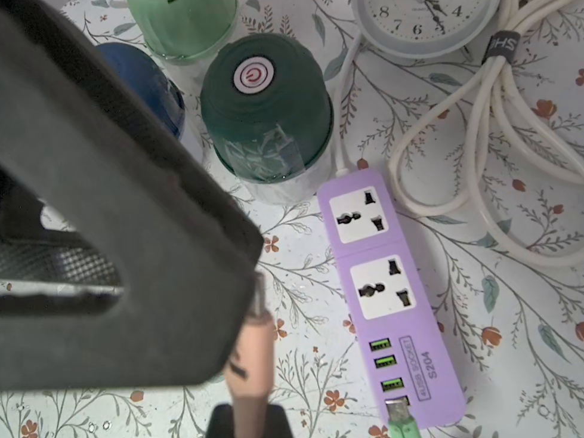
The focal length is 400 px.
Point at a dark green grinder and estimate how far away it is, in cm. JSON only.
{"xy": [263, 111], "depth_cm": 24.0}
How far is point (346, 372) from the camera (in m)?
0.278
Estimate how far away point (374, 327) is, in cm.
25.6
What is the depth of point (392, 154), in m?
0.313
